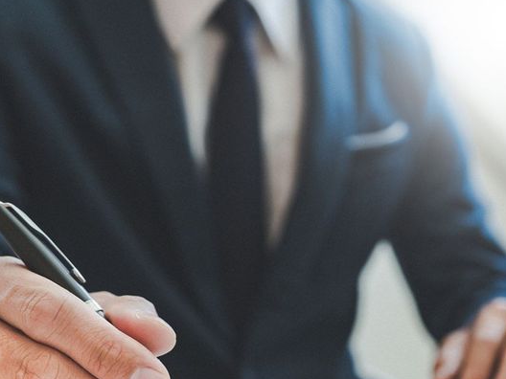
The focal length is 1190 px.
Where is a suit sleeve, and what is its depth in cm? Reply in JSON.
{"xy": [453, 228], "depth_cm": 126.7}
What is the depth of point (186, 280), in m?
1.069
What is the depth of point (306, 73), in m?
1.148
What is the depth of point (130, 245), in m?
1.065
